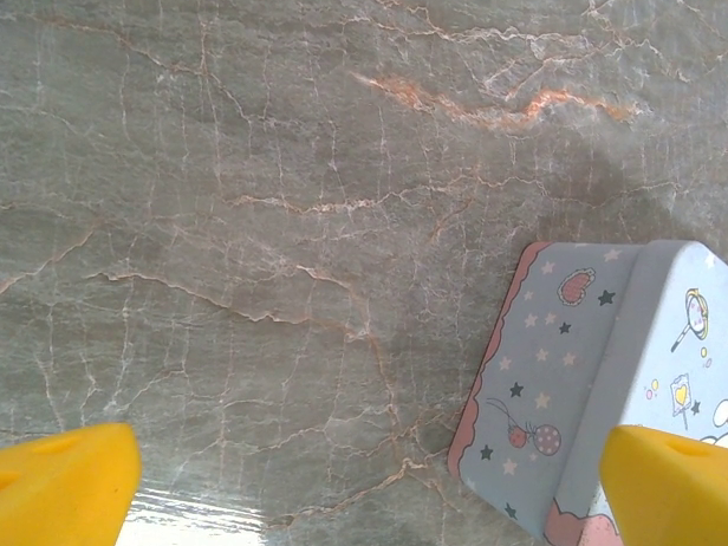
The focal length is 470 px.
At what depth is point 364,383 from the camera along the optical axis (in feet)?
0.64

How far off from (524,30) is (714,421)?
0.19 metres

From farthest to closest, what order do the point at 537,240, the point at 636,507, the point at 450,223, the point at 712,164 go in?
the point at 712,164, the point at 537,240, the point at 450,223, the point at 636,507

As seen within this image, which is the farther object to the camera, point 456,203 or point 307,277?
point 456,203

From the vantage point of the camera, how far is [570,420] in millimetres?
173

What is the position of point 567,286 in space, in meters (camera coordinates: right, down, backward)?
(0.088, 0.006, -0.199)

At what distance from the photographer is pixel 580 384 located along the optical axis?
175 mm

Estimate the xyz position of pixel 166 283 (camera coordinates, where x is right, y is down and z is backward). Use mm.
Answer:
(-67, 3, -157)

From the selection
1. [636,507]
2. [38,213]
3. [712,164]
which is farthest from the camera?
[712,164]

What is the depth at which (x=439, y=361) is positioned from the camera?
213mm

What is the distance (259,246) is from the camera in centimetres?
17.1

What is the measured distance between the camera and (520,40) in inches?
8.65

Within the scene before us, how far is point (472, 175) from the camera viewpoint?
21.3cm

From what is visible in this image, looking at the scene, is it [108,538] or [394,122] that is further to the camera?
[394,122]

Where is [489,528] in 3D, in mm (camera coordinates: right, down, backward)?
(65, 131, -237)

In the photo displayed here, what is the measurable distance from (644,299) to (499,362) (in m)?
0.07

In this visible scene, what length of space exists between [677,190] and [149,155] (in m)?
0.30

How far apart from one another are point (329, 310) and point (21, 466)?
0.12m

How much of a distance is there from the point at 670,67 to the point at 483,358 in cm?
21.1

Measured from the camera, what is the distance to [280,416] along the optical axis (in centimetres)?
18.0

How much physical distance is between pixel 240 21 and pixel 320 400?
0.14 m

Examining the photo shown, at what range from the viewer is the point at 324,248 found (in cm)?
18.3

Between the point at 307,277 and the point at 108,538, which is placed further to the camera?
the point at 307,277
